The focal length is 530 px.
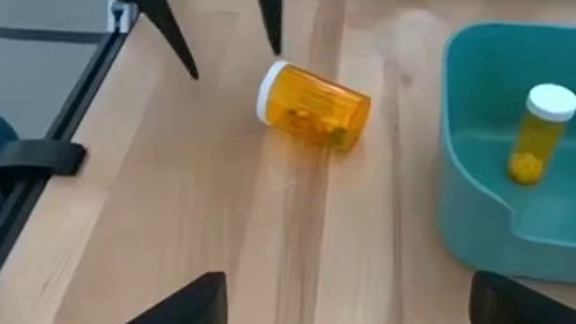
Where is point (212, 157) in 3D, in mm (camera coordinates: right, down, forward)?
(-51, -3, 361)

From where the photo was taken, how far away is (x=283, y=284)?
0.953ft

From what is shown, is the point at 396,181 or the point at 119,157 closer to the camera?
the point at 396,181

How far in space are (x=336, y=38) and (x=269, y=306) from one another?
25.8cm

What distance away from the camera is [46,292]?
292 mm

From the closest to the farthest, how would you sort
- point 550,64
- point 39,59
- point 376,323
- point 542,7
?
point 376,323 < point 550,64 < point 542,7 < point 39,59

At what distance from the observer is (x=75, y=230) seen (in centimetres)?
32.1

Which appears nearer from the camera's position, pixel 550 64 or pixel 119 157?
pixel 550 64

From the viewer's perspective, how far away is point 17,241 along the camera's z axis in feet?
1.040

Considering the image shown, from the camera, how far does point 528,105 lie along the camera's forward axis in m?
0.301

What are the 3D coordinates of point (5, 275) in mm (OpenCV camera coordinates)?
(-162, 66, 299)

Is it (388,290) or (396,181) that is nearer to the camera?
(388,290)

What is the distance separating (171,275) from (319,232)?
90mm

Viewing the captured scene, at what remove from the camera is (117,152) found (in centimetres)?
36.7

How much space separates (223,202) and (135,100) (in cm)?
12.7

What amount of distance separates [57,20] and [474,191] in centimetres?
211.6

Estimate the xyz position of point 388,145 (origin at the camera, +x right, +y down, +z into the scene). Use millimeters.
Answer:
(69, -11, 364)

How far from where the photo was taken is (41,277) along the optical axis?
0.299 m

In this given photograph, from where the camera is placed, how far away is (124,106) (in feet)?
1.313

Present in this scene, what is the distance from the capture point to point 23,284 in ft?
0.970

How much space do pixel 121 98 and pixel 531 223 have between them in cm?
30.1

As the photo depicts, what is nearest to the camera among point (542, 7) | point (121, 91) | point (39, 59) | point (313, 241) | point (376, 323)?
point (376, 323)

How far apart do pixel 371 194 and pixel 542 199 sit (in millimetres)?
107
